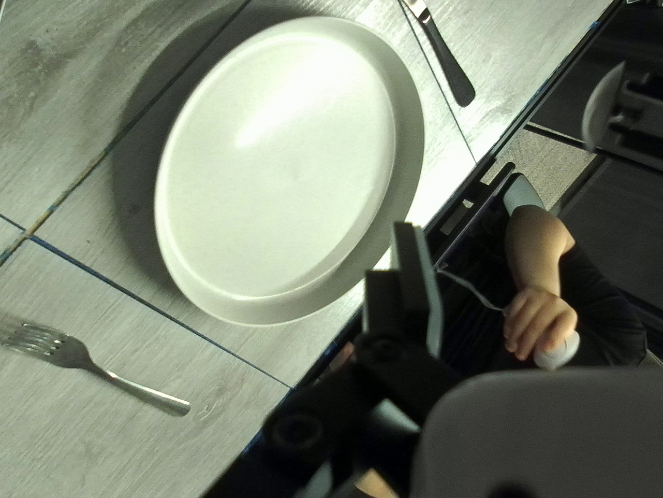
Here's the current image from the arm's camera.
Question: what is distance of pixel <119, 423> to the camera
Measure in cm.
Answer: 46.0

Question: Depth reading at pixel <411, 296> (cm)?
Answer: 11.4

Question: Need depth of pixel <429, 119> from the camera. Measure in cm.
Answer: 53.2

